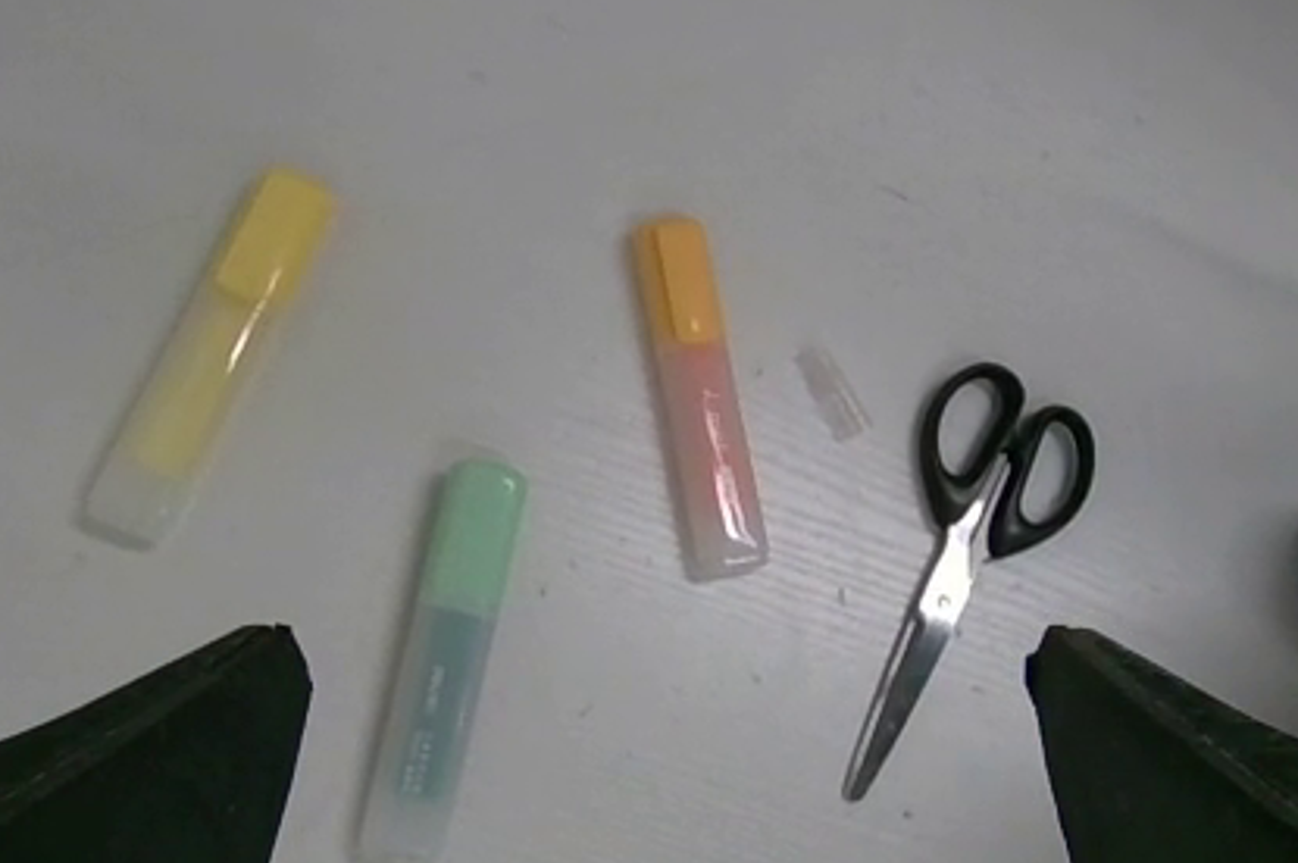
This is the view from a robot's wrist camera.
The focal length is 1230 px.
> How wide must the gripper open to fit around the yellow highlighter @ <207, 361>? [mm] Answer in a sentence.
My estimate is 23 mm.
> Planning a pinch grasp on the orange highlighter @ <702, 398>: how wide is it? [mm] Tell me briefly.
About 25 mm, judging by the image.
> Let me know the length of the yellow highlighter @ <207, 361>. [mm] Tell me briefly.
121 mm or so.
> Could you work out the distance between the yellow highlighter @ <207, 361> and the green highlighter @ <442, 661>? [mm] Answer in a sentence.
I'd say 109 mm.
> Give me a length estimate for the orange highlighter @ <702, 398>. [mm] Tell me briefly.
Probably 117 mm.
